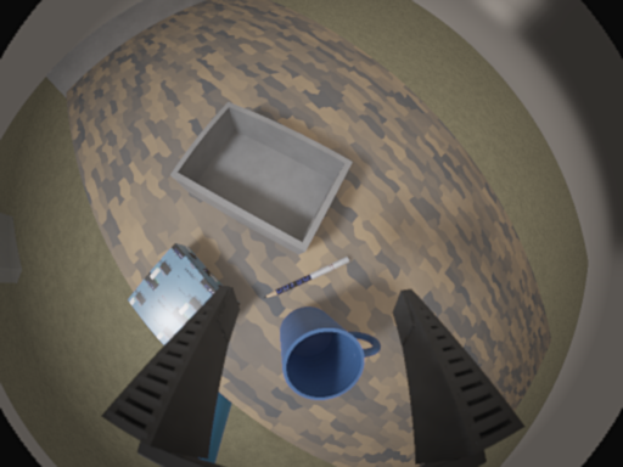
**Question:** Is the box at (173, 291) more in the foreground than the bin at (263, 175)? Return a boolean.
**Answer:** true

**Question:** Who is nearer to the camera, the point at (365, 259) or the mug at (321, 354)?
**Answer:** the mug at (321, 354)

**Question:** Estimate depth: the pencil at (309, 277). (in inches)
**Answer:** 11.4 inches

**Question:** How far away does the point at (191, 313) sit from the point where this was shot (inches)?
**Answer:** 8.7 inches

**Question:** Is the point at (117, 123) further away from the camera than the point at (89, 235)? Return a boolean.
**Answer:** false

**Question:** How far is the point at (117, 123) away from the box at (173, 291) (inches)?
**Answer:** 14.3 inches

**Question:** I'd like to know which is nearer the camera: the point at (72, 255) or the point at (353, 238).
**Answer:** the point at (353, 238)

